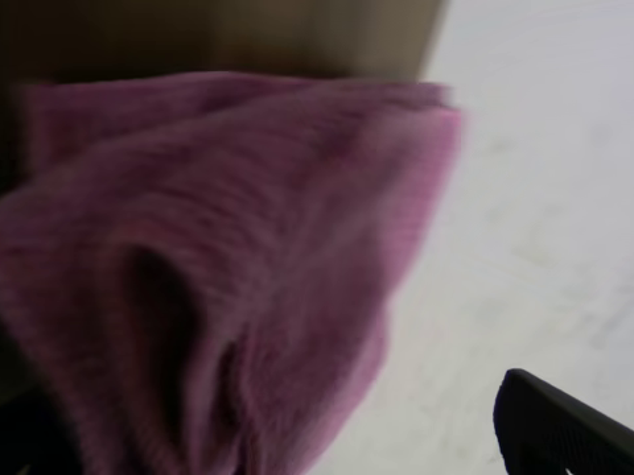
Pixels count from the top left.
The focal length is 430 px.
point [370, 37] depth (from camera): 6.3 inches
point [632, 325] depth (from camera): 9.9 inches
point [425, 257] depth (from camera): 11.0 inches
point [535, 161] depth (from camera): 9.0 inches
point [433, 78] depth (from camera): 9.0 inches
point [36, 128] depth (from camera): 2.8 inches
